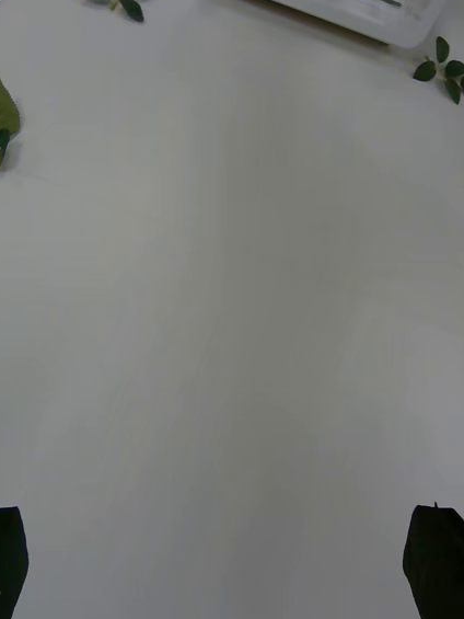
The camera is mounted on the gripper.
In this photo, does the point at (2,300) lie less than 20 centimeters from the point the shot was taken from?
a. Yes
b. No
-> b
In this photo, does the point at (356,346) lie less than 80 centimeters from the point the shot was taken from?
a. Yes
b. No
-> a
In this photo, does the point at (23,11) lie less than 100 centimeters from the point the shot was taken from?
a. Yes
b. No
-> a
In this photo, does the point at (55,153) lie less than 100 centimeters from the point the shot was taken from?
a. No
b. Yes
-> b
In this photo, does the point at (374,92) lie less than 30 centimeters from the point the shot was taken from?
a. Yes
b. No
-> b
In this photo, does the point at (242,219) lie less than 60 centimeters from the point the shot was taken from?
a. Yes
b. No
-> a
